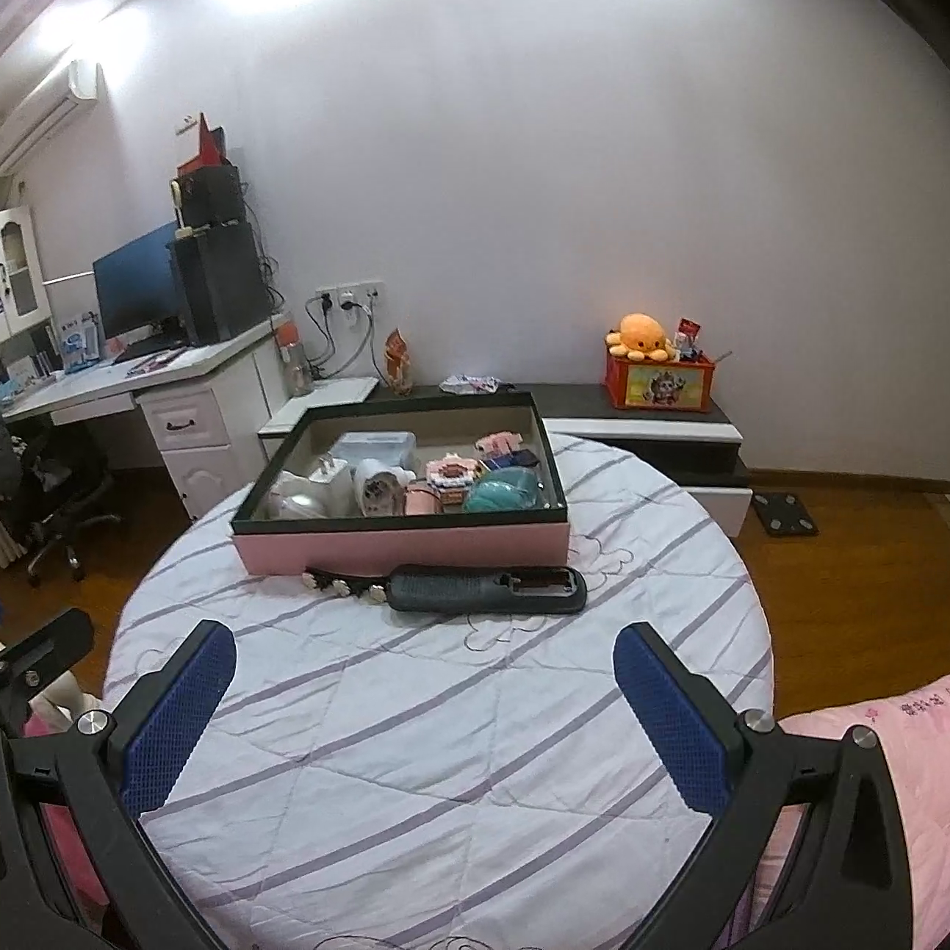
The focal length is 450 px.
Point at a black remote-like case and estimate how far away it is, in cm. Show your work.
Location: (486, 588)
Endpoints: (386, 589), (586, 591)
Size in pixels = √((586 − 386)² + (591 − 589)²) = 200 px
True size ≈ 14.9 cm
Distance from the camera = focal length × true size / size in pixels = 450 × 14.9 / 200 = 33.5 cm
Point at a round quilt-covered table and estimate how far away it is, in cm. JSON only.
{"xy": [430, 729], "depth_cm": 25.2}
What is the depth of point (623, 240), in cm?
115.0
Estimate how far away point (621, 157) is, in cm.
98.9
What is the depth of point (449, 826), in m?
0.196
